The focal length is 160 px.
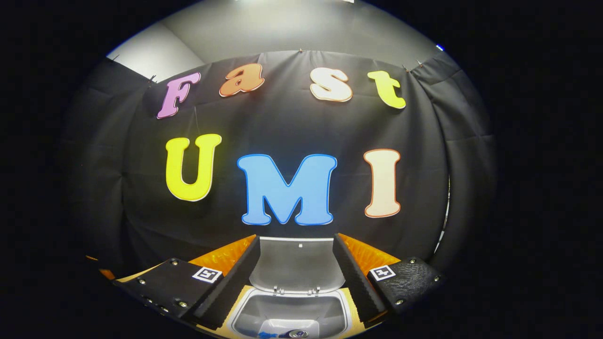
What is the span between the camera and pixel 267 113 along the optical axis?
0.51 metres

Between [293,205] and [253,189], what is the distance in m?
0.15

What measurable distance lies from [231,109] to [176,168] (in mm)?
358

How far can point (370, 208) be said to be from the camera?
49.9 centimetres

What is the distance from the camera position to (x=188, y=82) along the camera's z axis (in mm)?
503

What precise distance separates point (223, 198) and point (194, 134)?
1.069 ft

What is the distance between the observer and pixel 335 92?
51.1 cm

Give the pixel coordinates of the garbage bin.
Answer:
[292,313]

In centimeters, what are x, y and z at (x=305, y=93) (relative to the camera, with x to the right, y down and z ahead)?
(3.7, -35.8, 51.6)

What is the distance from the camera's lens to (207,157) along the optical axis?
1.628 feet

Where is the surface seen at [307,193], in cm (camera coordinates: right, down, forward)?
(3.6, 7.1, 50.1)

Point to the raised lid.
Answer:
(297, 263)

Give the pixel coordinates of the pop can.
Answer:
(298, 334)

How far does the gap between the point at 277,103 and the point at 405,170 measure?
1.935 feet

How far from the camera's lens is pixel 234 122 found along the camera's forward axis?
508mm

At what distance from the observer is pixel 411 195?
492 mm

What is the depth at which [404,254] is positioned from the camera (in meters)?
0.48
